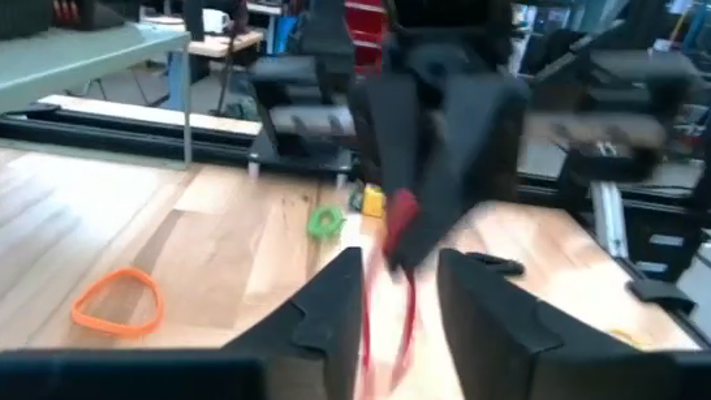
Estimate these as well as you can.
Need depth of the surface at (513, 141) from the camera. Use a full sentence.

The surface at (513, 141) has a depth from the camera of 0.162 metres.

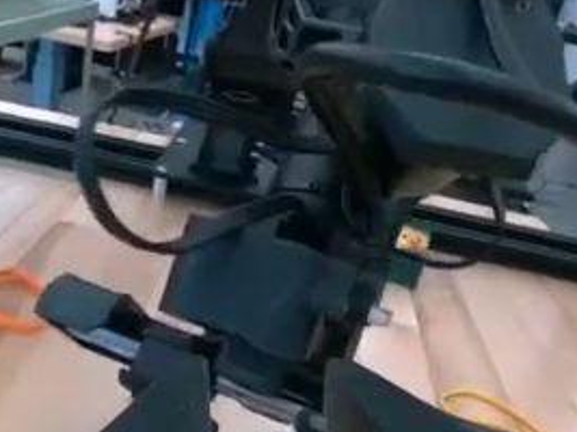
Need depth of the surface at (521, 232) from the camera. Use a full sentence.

The surface at (521, 232) has a depth from the camera of 0.699 metres.

